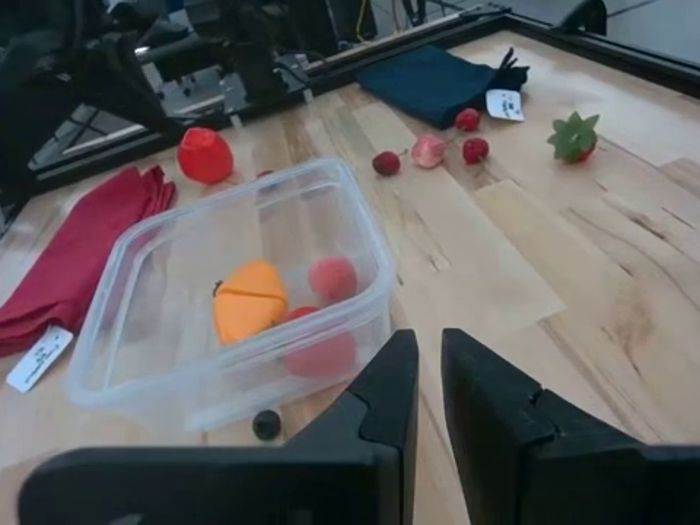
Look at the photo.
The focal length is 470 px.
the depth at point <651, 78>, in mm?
443
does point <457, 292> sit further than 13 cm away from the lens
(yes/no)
yes
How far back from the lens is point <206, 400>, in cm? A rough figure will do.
25
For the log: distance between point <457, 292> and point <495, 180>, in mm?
135
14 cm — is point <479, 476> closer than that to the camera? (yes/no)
yes
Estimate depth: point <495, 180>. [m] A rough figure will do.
0.39
